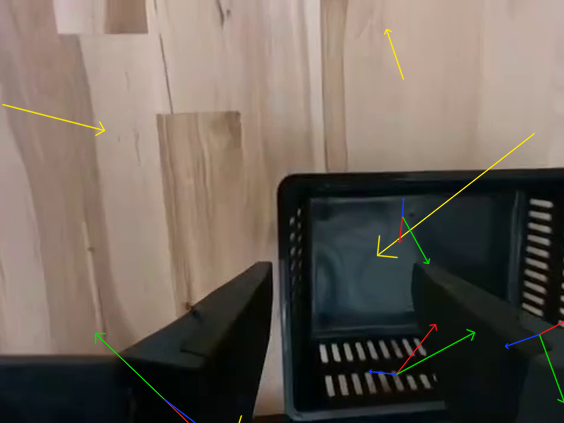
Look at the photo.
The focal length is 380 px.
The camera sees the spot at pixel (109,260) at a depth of twenty-two centimetres.
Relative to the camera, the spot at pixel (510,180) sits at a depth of sixteen centimetres.
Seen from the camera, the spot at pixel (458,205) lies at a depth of twenty-two centimetres.
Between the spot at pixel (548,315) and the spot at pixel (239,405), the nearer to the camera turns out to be the spot at pixel (239,405).
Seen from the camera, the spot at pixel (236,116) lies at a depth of twenty-one centimetres.
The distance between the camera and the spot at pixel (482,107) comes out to twenty-two centimetres.
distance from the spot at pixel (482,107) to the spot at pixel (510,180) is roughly eight centimetres
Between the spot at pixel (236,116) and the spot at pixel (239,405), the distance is seventeen centimetres.
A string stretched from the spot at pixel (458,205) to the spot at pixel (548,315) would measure eight centimetres.
